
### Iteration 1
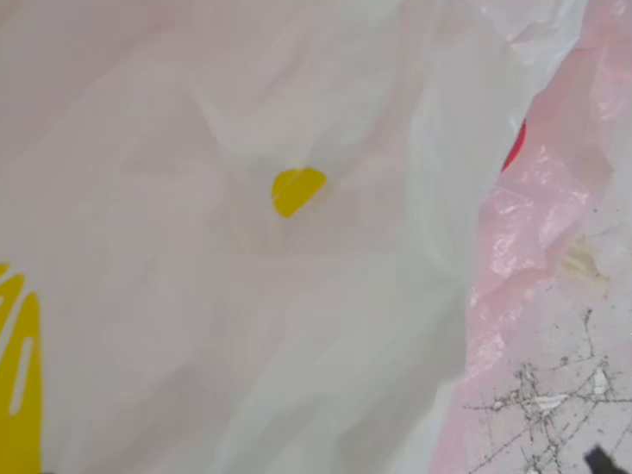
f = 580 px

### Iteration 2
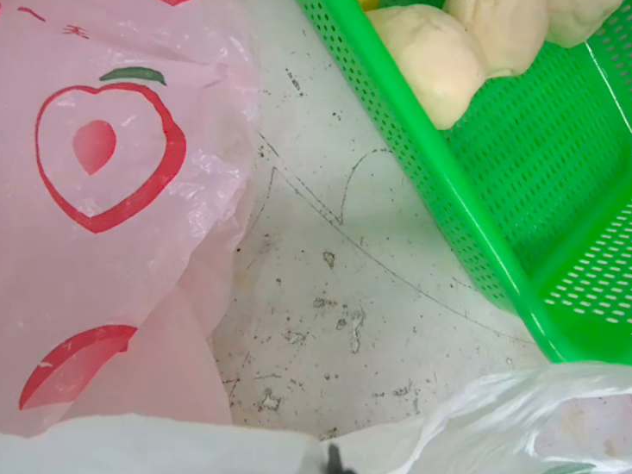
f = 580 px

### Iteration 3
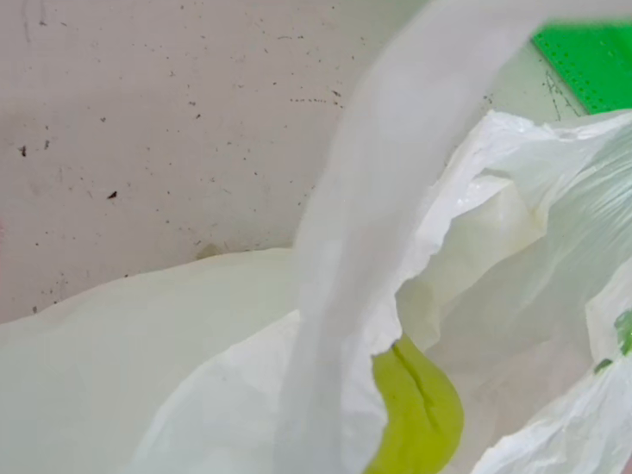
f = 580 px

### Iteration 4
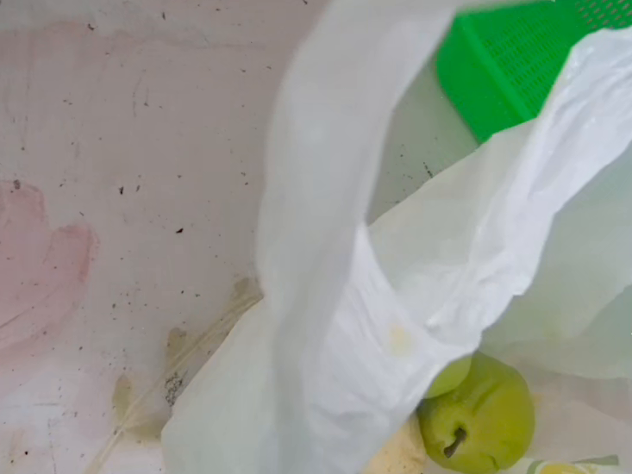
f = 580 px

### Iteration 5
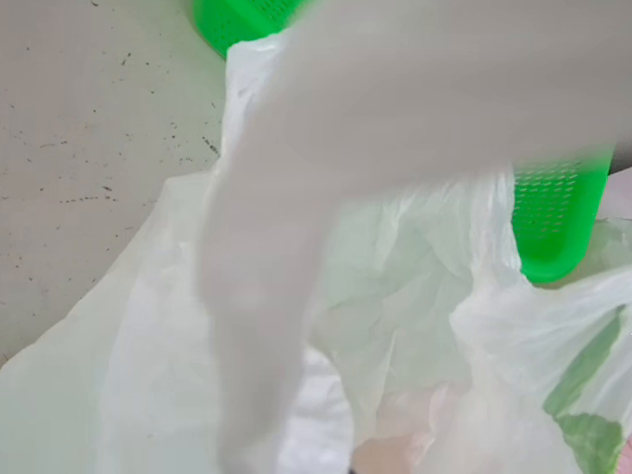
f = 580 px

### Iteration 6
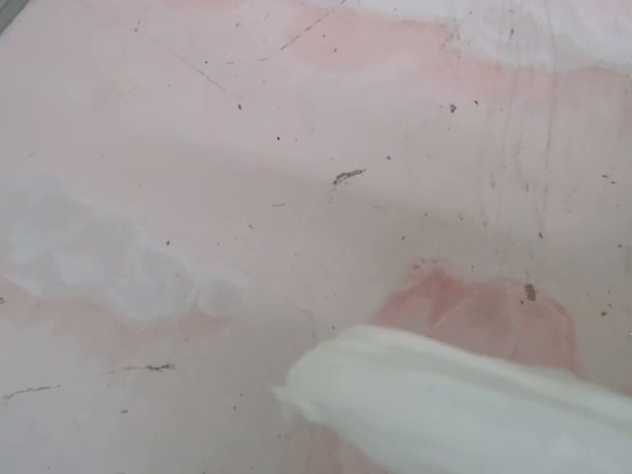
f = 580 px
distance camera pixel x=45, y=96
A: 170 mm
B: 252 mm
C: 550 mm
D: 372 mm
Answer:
B: 252 mm
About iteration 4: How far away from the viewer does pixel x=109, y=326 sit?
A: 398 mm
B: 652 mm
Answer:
A: 398 mm
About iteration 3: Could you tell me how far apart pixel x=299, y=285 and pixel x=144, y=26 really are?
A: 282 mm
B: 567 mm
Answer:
A: 282 mm
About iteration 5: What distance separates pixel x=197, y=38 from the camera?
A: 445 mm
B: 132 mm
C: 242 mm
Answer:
A: 445 mm
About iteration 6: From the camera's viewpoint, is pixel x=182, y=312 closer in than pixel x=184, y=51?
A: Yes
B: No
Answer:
A: Yes
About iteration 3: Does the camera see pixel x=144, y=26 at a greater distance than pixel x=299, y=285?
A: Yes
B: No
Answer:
A: Yes
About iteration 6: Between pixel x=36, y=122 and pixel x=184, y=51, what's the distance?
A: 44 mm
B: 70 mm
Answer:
B: 70 mm
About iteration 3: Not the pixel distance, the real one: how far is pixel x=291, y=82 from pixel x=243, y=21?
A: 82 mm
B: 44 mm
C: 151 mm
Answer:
B: 44 mm
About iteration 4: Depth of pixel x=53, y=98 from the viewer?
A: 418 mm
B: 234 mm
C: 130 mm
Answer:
A: 418 mm
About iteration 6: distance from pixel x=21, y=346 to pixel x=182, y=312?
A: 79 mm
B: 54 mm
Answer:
B: 54 mm
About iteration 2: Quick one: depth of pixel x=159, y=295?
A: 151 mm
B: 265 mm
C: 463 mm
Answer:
B: 265 mm
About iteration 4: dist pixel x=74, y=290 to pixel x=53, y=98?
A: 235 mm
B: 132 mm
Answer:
B: 132 mm
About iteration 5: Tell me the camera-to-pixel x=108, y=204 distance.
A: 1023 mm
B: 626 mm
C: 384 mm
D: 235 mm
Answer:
C: 384 mm
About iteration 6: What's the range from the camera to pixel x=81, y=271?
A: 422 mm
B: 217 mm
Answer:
B: 217 mm
